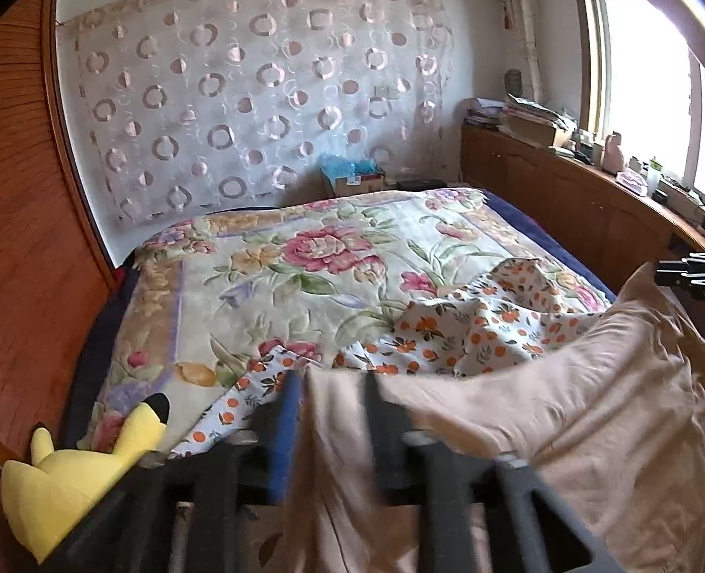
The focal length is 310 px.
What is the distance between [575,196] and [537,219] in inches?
11.01

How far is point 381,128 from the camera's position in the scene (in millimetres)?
1612

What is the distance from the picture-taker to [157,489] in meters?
0.047

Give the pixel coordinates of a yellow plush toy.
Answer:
(70, 479)

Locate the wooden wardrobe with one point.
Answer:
(0,270)

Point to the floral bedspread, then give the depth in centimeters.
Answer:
(314,270), 78.5 centimeters

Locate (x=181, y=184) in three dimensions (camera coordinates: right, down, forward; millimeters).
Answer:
(-909, -566, 1417)

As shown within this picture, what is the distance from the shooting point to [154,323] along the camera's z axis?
0.559 m

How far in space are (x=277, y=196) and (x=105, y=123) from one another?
3.586 feet

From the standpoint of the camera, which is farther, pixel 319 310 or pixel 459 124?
pixel 459 124

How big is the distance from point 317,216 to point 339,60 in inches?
39.59

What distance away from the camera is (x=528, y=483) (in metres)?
0.052

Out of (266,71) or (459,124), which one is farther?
(459,124)

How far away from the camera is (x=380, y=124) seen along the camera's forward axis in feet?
5.234

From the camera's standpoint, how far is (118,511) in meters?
0.037

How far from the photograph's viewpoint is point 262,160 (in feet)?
4.991

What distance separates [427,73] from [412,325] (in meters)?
1.591

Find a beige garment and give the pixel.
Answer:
[563, 419]

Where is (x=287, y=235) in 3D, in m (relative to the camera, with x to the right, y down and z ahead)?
(-0.199, -0.159, 0.934)

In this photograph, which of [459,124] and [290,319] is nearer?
[290,319]

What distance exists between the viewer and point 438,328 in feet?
1.918
